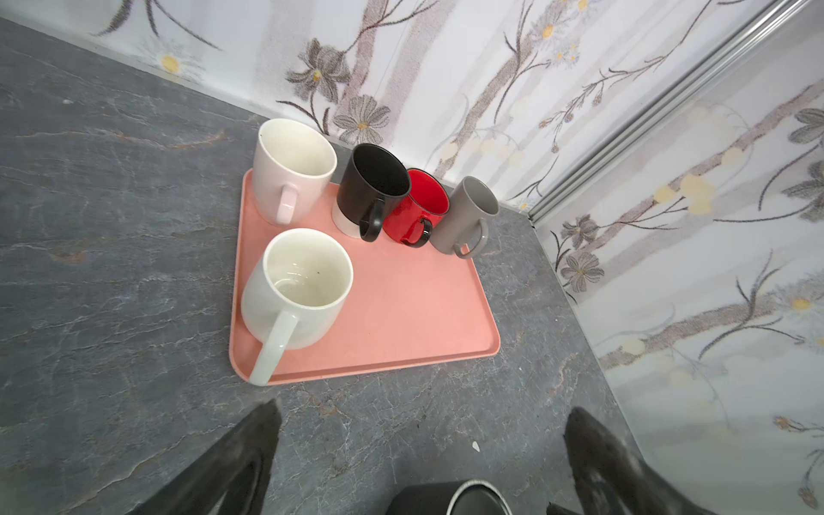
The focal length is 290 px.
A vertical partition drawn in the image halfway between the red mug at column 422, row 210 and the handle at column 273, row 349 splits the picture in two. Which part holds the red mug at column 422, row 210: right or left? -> right
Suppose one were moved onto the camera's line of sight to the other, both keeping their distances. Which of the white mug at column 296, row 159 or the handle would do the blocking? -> the handle
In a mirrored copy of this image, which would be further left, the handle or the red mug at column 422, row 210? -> the red mug
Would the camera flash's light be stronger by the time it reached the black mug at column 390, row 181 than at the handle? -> no
